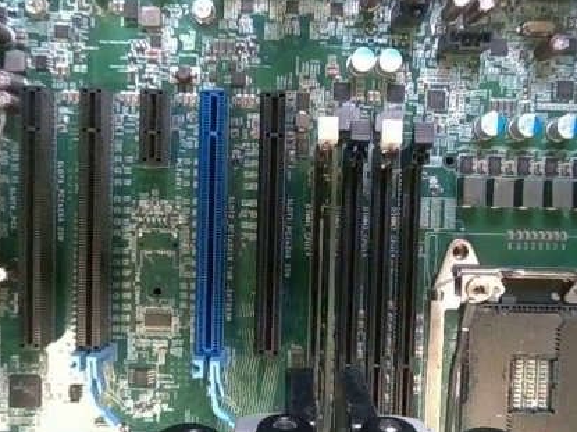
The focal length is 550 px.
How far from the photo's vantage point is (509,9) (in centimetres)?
19.5

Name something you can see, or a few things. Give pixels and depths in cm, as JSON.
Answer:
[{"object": "silver CPU socket", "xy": [530, 375], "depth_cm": 19.4}, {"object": "ram", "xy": [327, 311], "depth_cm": 19.1}]

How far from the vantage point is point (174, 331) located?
19.1 centimetres

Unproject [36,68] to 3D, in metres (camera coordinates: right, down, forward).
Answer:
(-0.087, -0.051, 0.189)

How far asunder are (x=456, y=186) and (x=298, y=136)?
0.192 ft

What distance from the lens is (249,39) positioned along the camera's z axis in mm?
192

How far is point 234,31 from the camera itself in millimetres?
192

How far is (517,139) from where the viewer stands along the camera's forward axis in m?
0.194

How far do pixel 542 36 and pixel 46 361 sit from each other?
0.689 ft

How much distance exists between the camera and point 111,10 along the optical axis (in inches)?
7.49

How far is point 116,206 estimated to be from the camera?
191 mm

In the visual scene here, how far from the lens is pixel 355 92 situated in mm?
193

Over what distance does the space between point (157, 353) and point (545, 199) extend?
0.146m

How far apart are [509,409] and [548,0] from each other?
0.146m

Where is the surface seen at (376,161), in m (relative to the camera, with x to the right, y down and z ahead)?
(0.030, -0.019, 0.190)
